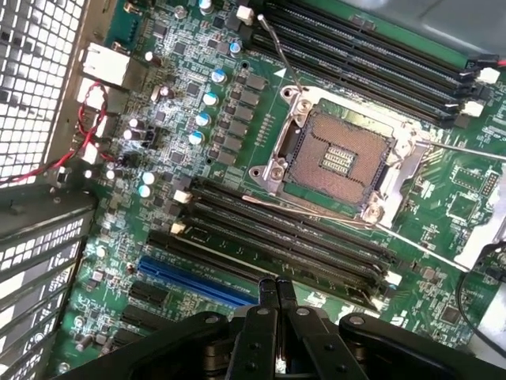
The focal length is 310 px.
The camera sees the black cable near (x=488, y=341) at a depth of 22 centimeters.
